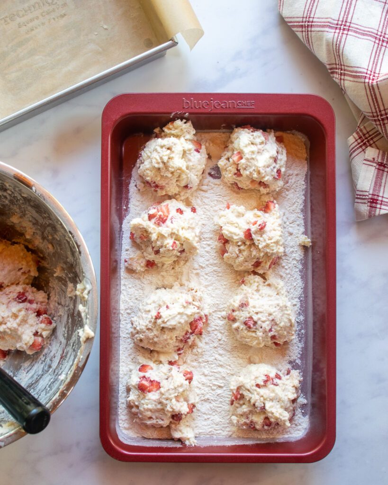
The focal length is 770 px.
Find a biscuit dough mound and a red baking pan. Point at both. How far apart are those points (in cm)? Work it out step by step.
Biscuit dough mound: pixel (163, 399), depth ≈ 76.4 cm
Red baking pan: pixel (321, 267), depth ≈ 78.4 cm
Offset in the image plane ≈ 20.5 cm
Depth offset = 78.4 - 76.4 = 2.0 cm
Total distance = sqrt(offset in the image plane^2 + depth offset^2) = sqrt(20.5^2 + 2.0^2) = 20.6 cm
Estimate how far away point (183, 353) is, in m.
0.793
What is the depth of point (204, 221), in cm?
80.3
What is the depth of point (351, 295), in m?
0.820
